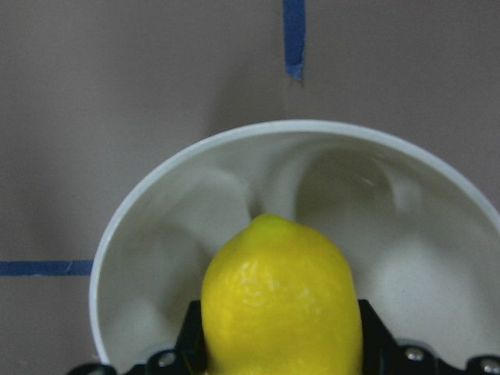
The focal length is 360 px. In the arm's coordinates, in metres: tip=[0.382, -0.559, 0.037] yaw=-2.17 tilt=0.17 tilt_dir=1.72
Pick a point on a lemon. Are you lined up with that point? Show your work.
Lemon: pixel (280, 310)
Spot straight below the gripper: (278, 318)
Offset right in the image ~ 0.002 m
Offset up in the image ~ 0.021 m
Image right, in the arm's axes = (cos(yaw), sin(yaw)) = (cos(-2.17), sin(-2.17)) = (-0.564, -0.826)
Image up, in the arm's axes = (-sin(yaw), cos(yaw)) = (0.826, -0.564)
Move = offset right * image right + offset up * image up = 0.002 * (-0.564, -0.826) + 0.021 * (0.826, -0.564) = (0.016, -0.013) m
Goal = tip + move = (0.382, -0.559) + (0.016, -0.013) = (0.398, -0.572) m
Distance to move = sqrt(0.016**2 + (-0.013)**2) = 0.021 m
Lined up (within 0.02 m)? 0.021 >= 0.02, so no
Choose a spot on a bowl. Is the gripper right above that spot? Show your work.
Bowl: pixel (416, 230)
Spot straight below the gripper: (278, 318)
Offset right in the image ~ 0.065 m
Offset up in the image ~ 0.030 m
Image right, in the arm's axes = (cos(yaw), sin(yaw)) = (cos(-2.17), sin(-2.17)) = (-0.564, -0.826)
Image up, in the arm's axes = (-sin(yaw), cos(yaw)) = (0.826, -0.564)
Move = offset right * image right + offset up * image up = 0.065 * (-0.564, -0.826) + 0.030 * (0.826, -0.564) = (-0.012, -0.071) m
Goal = tip + move = (0.382, -0.559) + (-0.012, -0.071) = (0.370, -0.630) m
Distance to move = sqrt((-0.012)**2 + (-0.071)**2) = 0.072 m
Lined up (within 0.02 m)? 0.072 >= 0.02, so no
